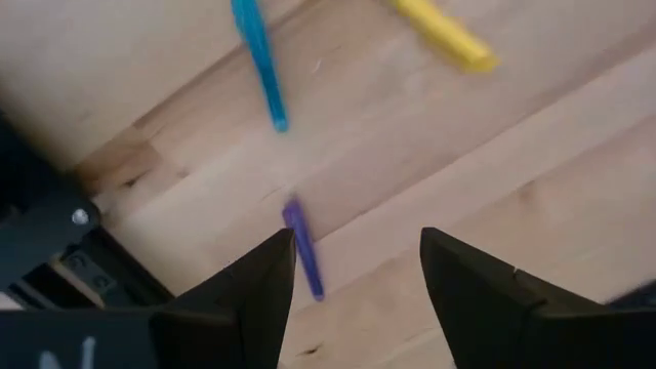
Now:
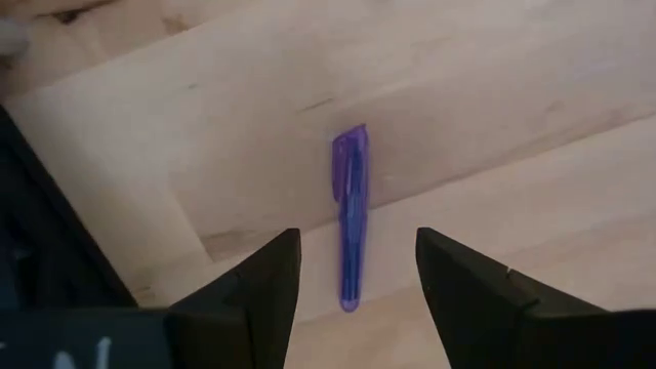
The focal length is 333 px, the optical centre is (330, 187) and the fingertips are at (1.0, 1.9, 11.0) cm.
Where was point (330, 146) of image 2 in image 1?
[282, 213]
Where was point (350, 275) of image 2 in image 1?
[314, 279]
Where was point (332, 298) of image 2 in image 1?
[309, 295]
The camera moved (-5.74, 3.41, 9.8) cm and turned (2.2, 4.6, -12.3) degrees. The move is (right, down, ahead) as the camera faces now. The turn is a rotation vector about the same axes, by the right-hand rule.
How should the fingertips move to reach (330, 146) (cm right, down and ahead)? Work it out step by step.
Match in image 1: (282, 213)
Lens distortion: small
Without the rotation = (282, 213) rotated by (-2.2, -4.6, 12.3) degrees = (248, 212)
Parallax in x = 248 - 330 = -82 px
Pixels from centre = 248 - 330 = -82 px
Depth = (focal length * move right - pixels from centre * move ahead) / parallax = (333 * (-5.74) - (-82) * 9.8) / (-82) = (-1911.42 - (-803.6)) / (-82) = -1107.82 / (-82) = 13.5 cm
Right of the camera = (x - centre x) * depth / focal length = (330 - 330) * 13.5 / 333 = 0.0 cm
Down from the camera = (y - centre y) * depth / focal length = (146 - 187) * 13.5 / 333 = -1.7 cm
Offset = (right, down, depth) - fingertips = (0.0, -1.7, 13.5) - (1.0, 1.9, 11.0) = (-1.0, -3.6, 2.5) cm
Is that point where the fingertips would close? no
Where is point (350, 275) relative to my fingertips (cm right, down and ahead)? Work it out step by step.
Match in image 1: (314, 279)
Lens distortion: small
Without the rotation = (314, 279) rotated by (-2.2, -4.6, 12.3) degrees = (266, 285)
Parallax in x = 266 - 350 = -84 px
Pixels from centre = 266 - 330 = -64 px
Depth = (focal length * move right - pixels from centre * move ahead) / parallax = (333 * (-5.74) - (-64) * 9.8) / (-84) = (-1911.42 - (-627.2)) / (-84) = -1284.22 / (-84) = 15.3 cm
Right of the camera = (x - centre x) * depth / focal length = (350 - 330) * 15.3 / 333 = 0.9 cm
Down from the camera = (y - centre y) * depth / focal length = (275 - 187) * 15.3 / 333 = 4.0 cm
Offset = (right, down, depth) - fingertips = (0.9, 4.0, 15.3) - (1.0, 1.9, 11.0) = (-0.1, 2.1, 4.3) cm
Is that point where the fingertips would close? no
